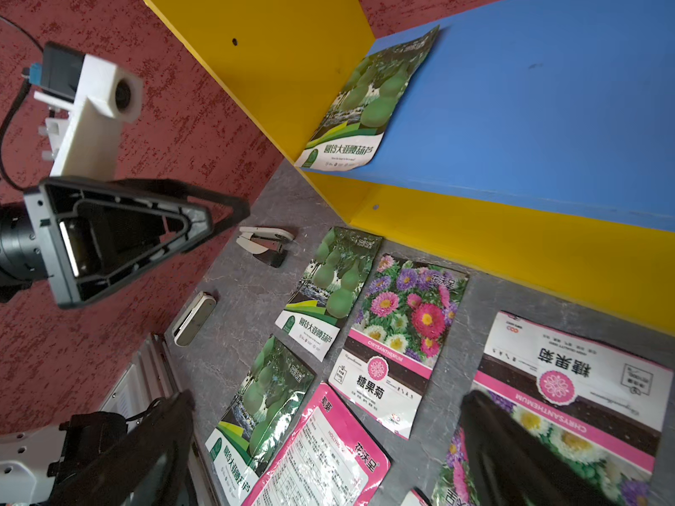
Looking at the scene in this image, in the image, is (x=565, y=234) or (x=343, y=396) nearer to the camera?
(x=565, y=234)

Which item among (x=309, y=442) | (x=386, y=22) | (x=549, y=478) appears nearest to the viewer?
(x=549, y=478)

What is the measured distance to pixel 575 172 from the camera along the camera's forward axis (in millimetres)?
169

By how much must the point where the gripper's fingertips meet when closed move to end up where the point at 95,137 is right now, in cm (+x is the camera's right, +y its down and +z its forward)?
(-16.2, -12.3, 8.8)

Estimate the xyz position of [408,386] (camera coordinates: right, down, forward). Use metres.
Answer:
(0.072, 0.128, 0.301)

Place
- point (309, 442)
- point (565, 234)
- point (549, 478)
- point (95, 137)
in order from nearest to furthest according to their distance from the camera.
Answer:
point (549, 478) < point (95, 137) < point (565, 234) < point (309, 442)

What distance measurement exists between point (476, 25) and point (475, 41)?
0.081 ft

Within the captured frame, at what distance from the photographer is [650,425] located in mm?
210

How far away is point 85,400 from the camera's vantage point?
0.614 metres

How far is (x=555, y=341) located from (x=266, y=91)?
35.9cm

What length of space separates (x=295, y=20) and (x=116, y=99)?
0.211 meters

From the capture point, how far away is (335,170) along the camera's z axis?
0.970 ft

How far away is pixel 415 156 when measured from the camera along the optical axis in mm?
244

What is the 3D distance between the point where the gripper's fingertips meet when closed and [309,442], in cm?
28.5

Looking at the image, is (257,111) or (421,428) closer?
(421,428)

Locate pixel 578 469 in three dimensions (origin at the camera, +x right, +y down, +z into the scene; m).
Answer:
(0.172, 0.145, 0.216)

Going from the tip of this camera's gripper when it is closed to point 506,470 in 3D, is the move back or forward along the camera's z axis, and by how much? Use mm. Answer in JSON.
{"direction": "back", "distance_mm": 21}

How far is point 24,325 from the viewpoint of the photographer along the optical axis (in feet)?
1.663

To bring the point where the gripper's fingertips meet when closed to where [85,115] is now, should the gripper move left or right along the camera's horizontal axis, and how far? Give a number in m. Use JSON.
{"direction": "left", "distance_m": 0.158}

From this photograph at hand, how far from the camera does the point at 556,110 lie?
0.631 ft

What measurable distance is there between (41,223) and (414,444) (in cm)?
32.7

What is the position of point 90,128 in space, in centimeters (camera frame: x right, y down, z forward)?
(-16.5, -7.7, 17.7)

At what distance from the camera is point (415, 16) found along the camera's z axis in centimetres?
47.6

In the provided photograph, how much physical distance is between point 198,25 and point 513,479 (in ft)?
1.127

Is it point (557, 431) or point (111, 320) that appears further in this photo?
point (111, 320)

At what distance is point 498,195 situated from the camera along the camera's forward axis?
191 mm

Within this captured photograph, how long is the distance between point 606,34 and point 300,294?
0.399 meters
